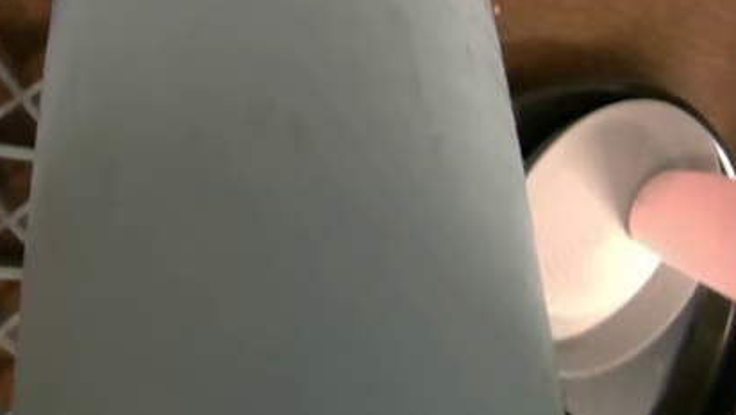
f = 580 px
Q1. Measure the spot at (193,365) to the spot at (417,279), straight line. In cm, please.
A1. Around 2.6 centimeters

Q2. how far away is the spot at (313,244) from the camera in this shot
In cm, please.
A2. Around 6.4 centimeters

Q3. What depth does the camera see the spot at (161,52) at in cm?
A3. Around 6.9 centimeters

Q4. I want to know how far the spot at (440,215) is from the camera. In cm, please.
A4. Around 7.2 centimeters

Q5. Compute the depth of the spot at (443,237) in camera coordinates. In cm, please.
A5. Around 7.1 centimeters

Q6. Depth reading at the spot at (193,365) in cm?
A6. Around 5.9 centimeters

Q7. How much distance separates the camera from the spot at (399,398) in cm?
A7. Around 6.3 centimeters

